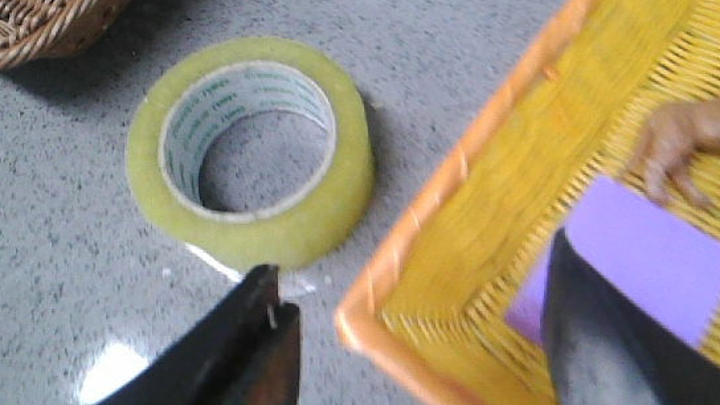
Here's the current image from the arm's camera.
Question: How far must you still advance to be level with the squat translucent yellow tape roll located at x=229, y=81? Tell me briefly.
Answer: Still 21.5 centimeters.

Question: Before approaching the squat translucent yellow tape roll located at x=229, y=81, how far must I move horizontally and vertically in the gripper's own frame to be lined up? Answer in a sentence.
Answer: It's 9.1 centimeters left and 2.1 centimeters down in the gripper's frame.

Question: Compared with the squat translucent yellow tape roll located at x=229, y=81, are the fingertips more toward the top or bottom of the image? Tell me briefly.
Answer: The fingertips are closer to the bottom edge than the squat translucent yellow tape roll located at x=229, y=81.

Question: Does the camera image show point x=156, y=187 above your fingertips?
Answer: Yes.

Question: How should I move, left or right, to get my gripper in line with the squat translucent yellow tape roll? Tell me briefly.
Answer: Left, judging by the image.

